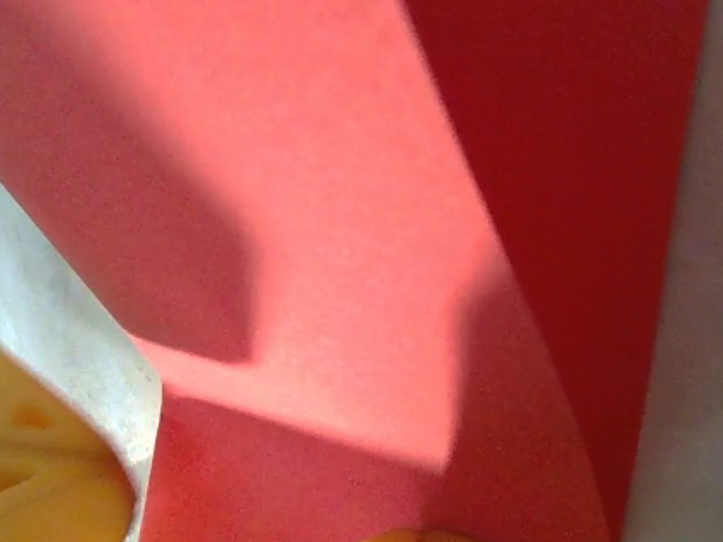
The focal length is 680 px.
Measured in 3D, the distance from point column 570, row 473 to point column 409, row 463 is 1.0 inches.
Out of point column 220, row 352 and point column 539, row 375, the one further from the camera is point column 220, row 352.
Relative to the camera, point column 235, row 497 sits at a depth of 4.7 inches.
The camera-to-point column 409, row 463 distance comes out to 3.5 inches.
